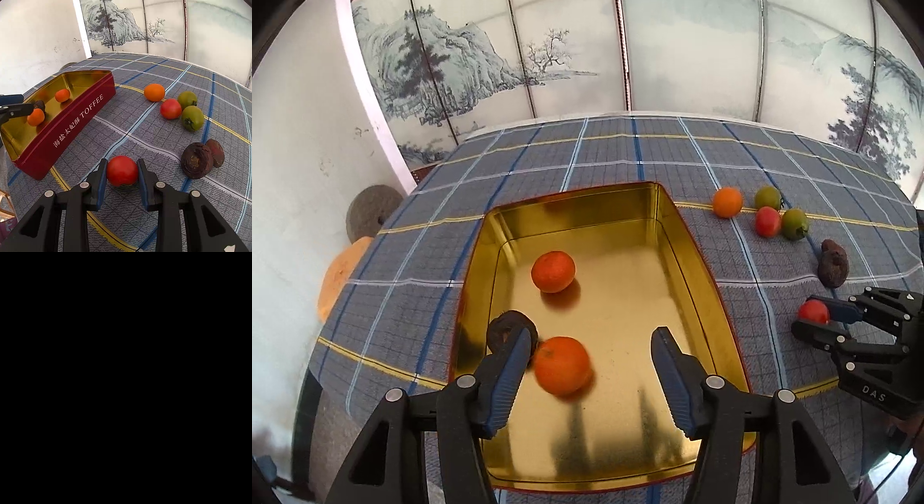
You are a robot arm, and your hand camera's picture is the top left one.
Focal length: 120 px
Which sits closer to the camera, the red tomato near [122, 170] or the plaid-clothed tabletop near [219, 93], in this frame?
The red tomato
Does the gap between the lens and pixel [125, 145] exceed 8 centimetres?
Yes
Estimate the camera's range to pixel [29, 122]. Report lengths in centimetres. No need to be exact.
18 centimetres
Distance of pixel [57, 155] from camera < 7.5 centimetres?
No
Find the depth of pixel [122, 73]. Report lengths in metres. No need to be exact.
0.34 metres
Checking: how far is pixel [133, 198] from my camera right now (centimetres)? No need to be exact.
11 centimetres
